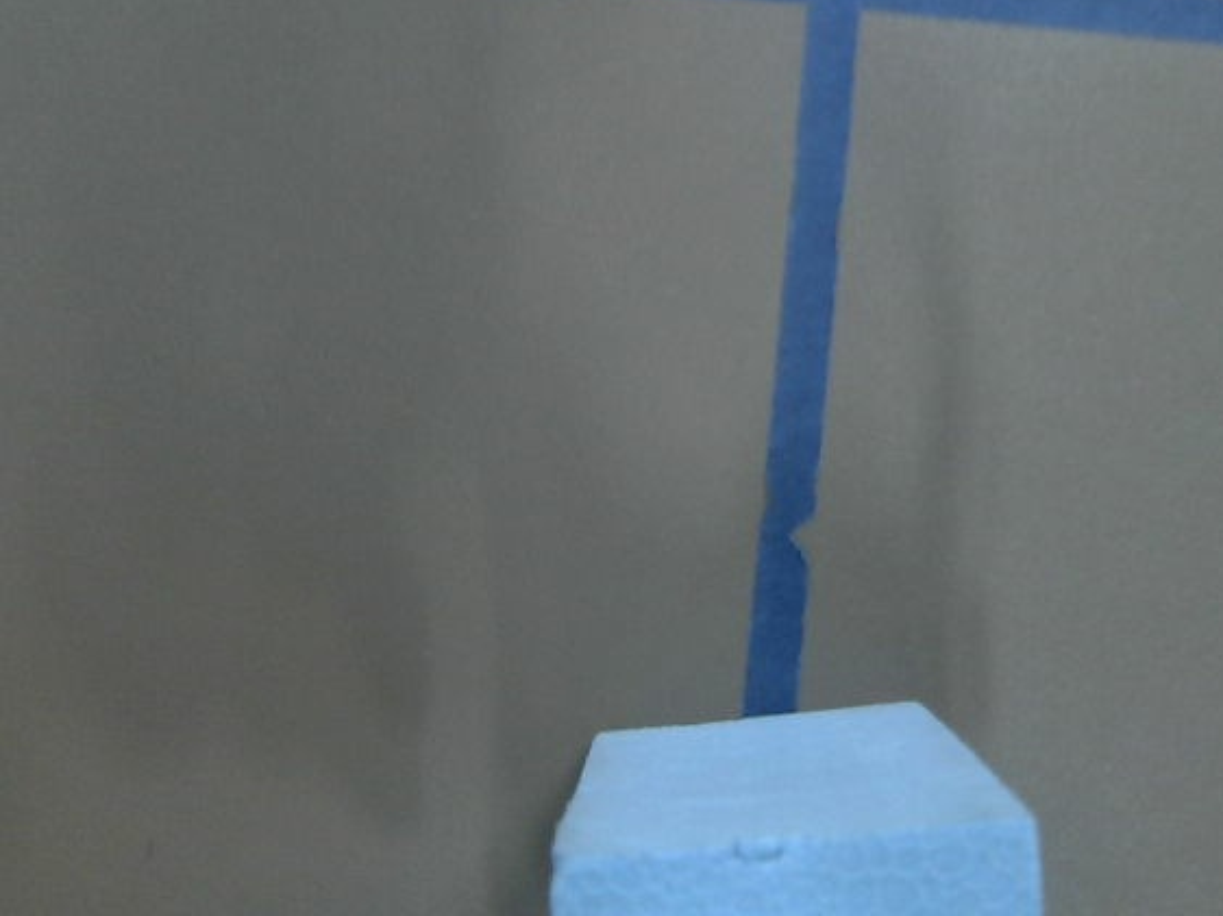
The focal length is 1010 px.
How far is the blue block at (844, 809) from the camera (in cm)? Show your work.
Physical size ≈ 5.6 cm
Edges: (569, 809), (1023, 809)
Size in the image = 1023 − 569 = 454 px
Distance from the camera = focal length × physical size ÷ size in the image = 1010 × 5.6 ÷ 454 = 12.5 cm
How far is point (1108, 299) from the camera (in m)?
0.190
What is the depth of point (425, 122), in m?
0.190
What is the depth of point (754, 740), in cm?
15.7
